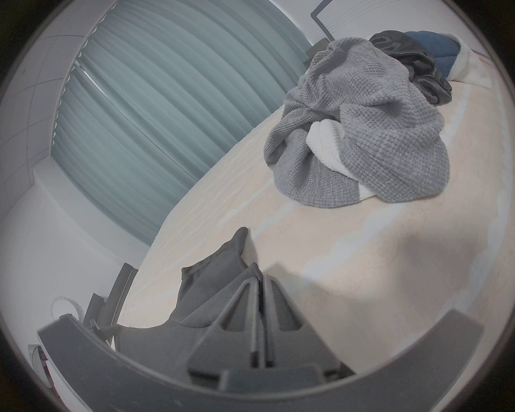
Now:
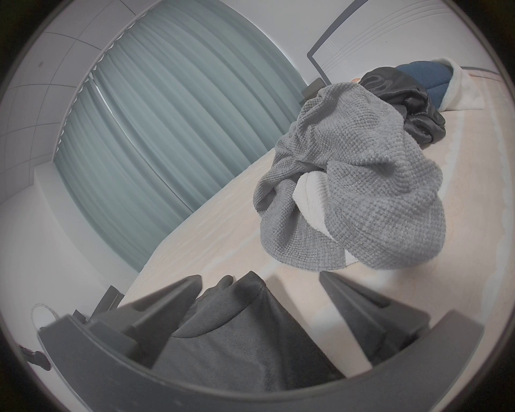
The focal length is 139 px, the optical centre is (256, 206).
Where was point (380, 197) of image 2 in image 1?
[390, 129]
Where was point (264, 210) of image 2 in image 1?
[275, 162]
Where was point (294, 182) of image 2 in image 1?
[306, 130]
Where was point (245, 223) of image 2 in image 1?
[256, 177]
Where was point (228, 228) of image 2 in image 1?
[238, 186]
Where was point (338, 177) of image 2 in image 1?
[351, 116]
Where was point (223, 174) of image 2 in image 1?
[227, 140]
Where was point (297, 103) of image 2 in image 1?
[301, 63]
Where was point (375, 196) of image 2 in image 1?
[386, 129]
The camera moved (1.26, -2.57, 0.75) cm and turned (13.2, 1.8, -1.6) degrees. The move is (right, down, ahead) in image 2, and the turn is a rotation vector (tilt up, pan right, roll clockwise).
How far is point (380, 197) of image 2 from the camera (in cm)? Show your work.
Match in image 1: (390, 129)
Lens distortion: too large to triangulate
Depth by eye: about 6.2 cm
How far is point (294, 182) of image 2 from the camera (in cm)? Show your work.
Match in image 1: (306, 130)
Lens distortion: too large to triangulate
Depth by eye: about 17.6 cm
